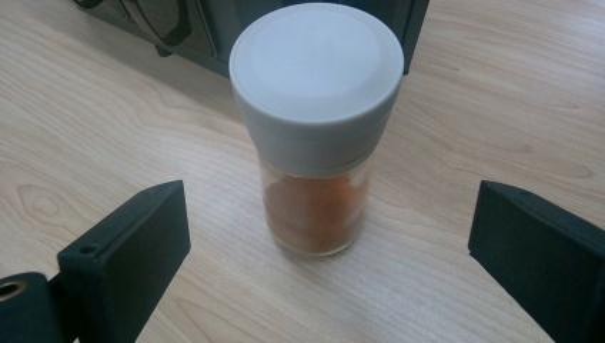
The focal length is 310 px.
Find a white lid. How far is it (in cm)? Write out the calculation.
Pixel: (316, 60)
Edges: (234, 89), (397, 89)
Apparent size = 397 − 234 = 163 px
True size ≈ 4.6 cm
Distance = focal length × true size / apparent size = 310 × 4.6 / 163 = 8.7 cm
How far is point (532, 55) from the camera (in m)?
0.272
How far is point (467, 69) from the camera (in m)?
0.266
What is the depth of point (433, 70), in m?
0.268
